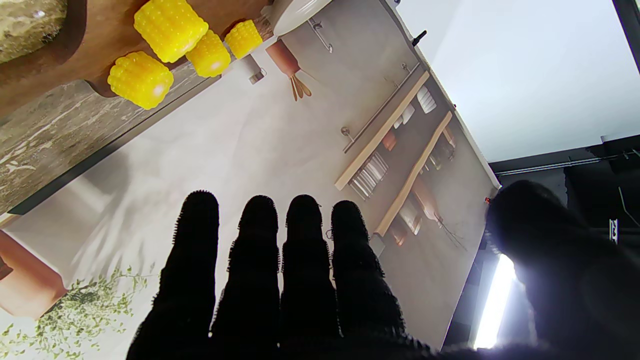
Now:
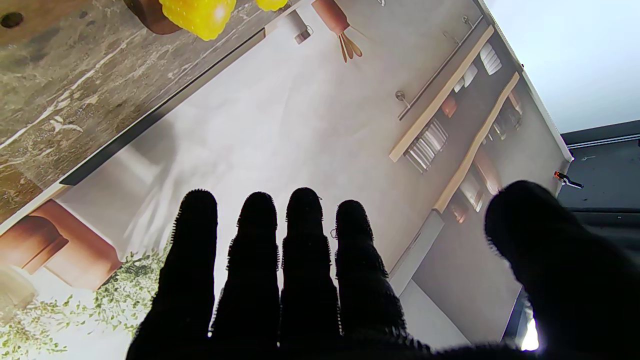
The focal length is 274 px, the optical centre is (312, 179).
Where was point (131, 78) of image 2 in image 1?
[84, 125]
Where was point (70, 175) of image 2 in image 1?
[19, 205]
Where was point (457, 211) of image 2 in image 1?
[397, 234]
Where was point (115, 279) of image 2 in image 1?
[59, 306]
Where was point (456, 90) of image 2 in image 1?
[395, 126]
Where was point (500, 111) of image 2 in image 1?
[435, 145]
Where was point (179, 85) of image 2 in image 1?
[133, 123]
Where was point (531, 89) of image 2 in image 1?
[463, 126]
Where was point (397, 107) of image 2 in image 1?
[342, 141]
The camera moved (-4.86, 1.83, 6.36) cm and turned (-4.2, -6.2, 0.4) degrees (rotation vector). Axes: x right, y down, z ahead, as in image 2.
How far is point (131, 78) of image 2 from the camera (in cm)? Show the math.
In image 1: (84, 125)
Lens distortion: small
With the camera's turn undone = (84, 125) rotated by (4.2, 6.2, -0.4) degrees = (127, 110)
Parallax in y = 110 - 78 = 32 px
Pixels from centre = 110 - 179 = -69 px
Depth = (focal length * move down - pixels from centre * move ahead) / parallax = (274 * 1.83 - (-69) * 6.36) / 32 = (501.42 - (-438.84)) / 32 = 940.26 / 32 = 29.4 cm
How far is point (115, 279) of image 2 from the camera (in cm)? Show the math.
In image 1: (59, 306)
Lens distortion: small
With the camera's turn undone = (59, 306) rotated by (4.2, 6.2, -0.4) degrees = (116, 274)
Parallax in y = 274 - 279 = -5 px, too small to triangulate
Estimated depth ≈ 45.3 cm
